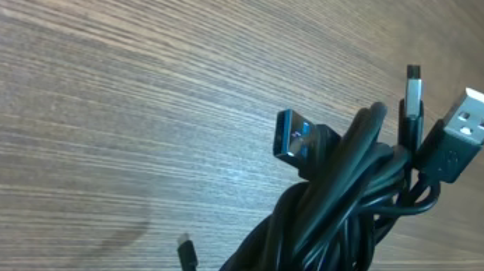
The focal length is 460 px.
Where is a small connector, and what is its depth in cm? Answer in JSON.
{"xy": [456, 138], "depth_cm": 13.8}
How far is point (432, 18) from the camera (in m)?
0.43
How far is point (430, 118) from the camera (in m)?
0.45
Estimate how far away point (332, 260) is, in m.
0.11
